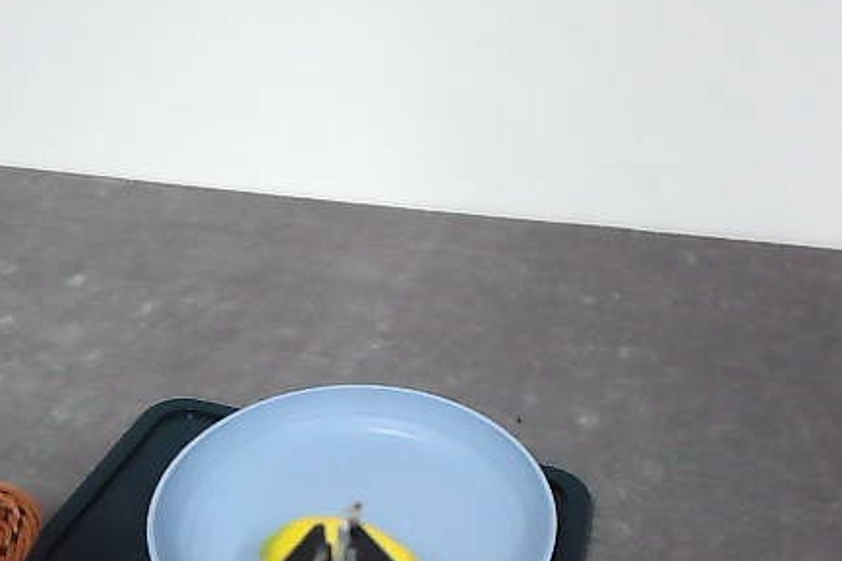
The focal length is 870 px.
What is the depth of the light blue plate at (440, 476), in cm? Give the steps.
Actual size: about 19.7 cm
Opposite edges: (152, 505), (554, 514)
Size in the image = sqrt((554 - 152)^2 + (514 - 505)^2) = 402 px
Distance = focal length * actual size / size in the image = 870 * 19.7 / 402 = 42.6 cm
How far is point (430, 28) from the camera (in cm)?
70.6
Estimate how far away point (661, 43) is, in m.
0.662
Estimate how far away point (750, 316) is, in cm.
62.2
